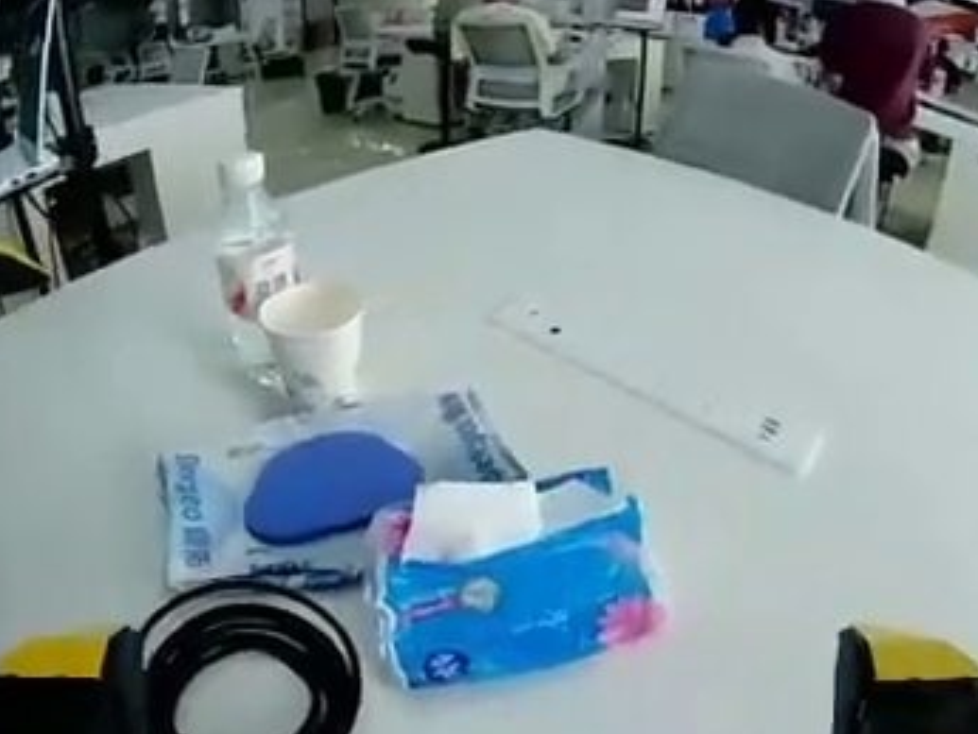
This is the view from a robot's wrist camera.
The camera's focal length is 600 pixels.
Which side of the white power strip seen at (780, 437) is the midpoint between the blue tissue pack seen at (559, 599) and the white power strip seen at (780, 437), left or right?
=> left
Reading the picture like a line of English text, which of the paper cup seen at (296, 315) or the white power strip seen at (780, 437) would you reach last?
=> the white power strip
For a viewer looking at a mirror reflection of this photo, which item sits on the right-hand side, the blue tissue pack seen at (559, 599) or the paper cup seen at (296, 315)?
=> the paper cup
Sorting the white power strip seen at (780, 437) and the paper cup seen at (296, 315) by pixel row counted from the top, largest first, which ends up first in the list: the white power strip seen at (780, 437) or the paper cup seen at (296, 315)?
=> the white power strip
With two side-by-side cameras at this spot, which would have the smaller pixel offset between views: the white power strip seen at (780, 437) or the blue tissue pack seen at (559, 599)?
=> the white power strip
